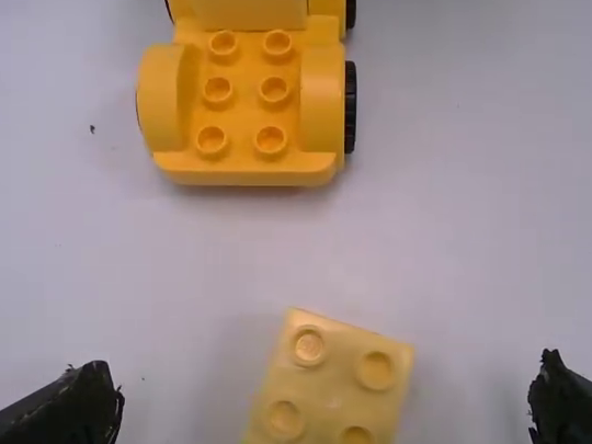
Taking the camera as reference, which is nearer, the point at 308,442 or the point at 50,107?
the point at 308,442

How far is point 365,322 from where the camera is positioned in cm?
11.9

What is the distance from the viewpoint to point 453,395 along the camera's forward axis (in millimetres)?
110

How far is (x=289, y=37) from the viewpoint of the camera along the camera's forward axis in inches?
4.94

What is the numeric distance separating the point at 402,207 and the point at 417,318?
34 millimetres

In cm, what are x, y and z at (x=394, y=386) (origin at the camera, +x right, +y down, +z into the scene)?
(2.2, 3.8, 9.6)

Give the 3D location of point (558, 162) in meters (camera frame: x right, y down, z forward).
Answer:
(0.082, -0.019, 0.130)

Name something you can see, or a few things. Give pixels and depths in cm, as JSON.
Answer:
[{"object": "loose brick", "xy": [331, 410], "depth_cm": 9.5}]

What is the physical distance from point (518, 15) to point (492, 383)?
12.7 cm

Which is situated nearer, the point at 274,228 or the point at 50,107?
the point at 274,228

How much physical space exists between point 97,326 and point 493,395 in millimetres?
113

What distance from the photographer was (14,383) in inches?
4.83

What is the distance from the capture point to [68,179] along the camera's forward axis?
144mm

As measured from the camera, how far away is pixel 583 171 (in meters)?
0.128

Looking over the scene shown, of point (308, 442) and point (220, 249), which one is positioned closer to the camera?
point (308, 442)

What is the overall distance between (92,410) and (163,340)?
35 mm

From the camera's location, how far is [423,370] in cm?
11.3

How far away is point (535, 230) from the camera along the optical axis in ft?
0.404
